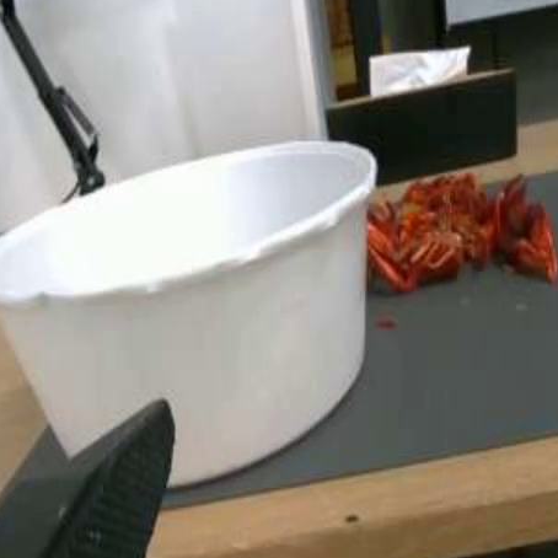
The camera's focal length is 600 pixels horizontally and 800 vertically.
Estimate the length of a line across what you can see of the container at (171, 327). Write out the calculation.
Physical size ≈ 17.5 cm
Edges: (25, 374), (364, 266)
Apparent size = √((364 − 25)² + (374 − 266)²) = 356 px
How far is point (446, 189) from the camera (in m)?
0.54
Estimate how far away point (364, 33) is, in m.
0.95
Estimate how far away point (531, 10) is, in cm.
242.4
